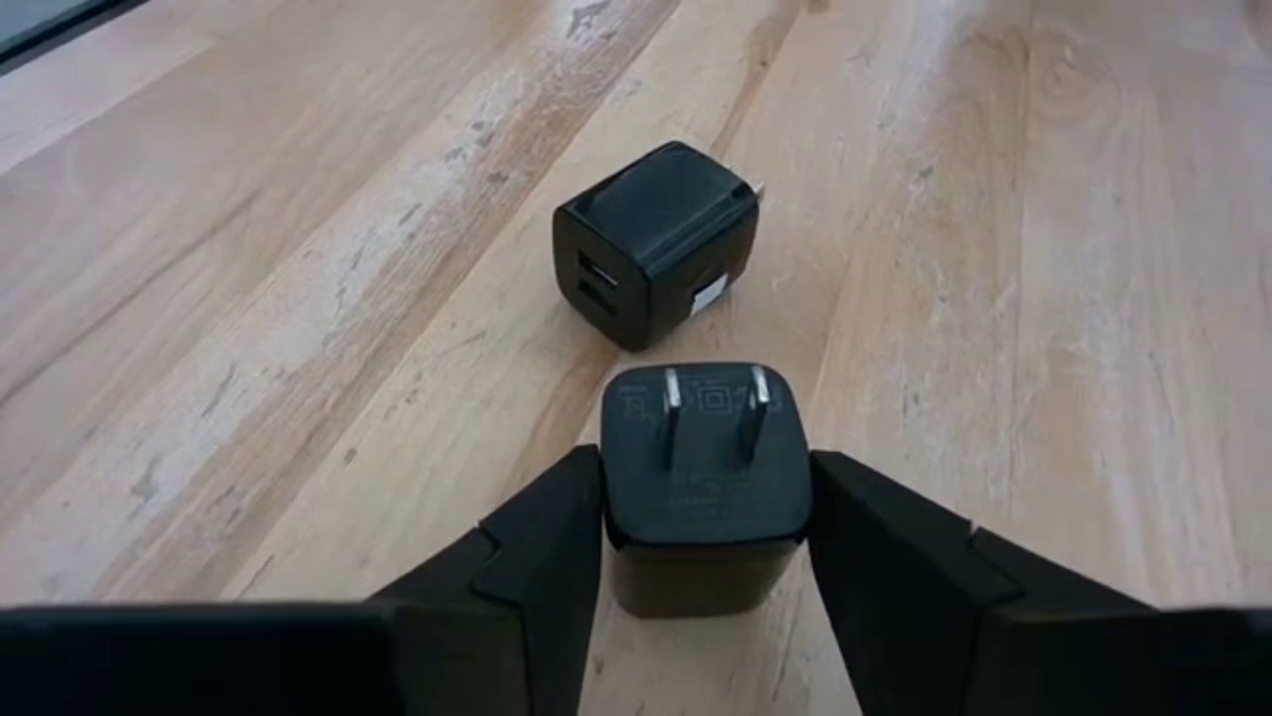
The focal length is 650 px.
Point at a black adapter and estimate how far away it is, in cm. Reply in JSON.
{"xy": [656, 231], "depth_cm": 13.8}
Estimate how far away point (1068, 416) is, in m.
0.153
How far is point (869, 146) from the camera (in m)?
0.213
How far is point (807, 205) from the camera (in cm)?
19.3
